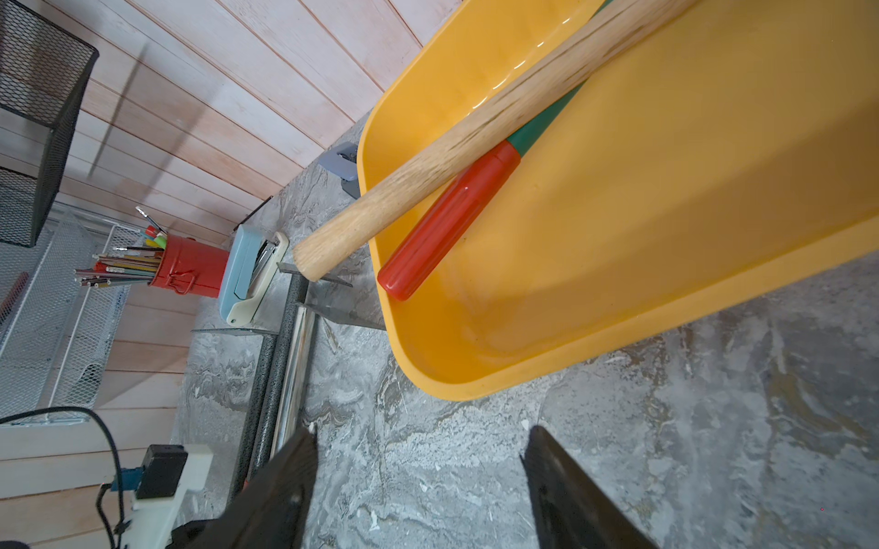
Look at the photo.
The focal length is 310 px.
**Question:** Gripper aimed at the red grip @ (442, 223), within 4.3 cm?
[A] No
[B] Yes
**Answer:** B

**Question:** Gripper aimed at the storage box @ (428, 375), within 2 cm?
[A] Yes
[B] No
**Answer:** B

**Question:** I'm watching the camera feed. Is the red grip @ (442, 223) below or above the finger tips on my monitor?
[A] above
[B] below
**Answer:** A

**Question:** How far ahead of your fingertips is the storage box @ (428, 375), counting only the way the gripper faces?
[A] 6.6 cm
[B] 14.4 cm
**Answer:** A

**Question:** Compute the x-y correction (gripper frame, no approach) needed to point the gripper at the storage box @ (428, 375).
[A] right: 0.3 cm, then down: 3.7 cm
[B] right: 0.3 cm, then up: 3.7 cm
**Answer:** A

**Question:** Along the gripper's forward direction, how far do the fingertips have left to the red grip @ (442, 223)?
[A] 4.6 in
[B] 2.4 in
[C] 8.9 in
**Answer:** A

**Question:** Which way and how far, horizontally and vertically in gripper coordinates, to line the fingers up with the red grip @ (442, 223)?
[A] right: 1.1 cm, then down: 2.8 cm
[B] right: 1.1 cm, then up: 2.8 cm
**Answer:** B

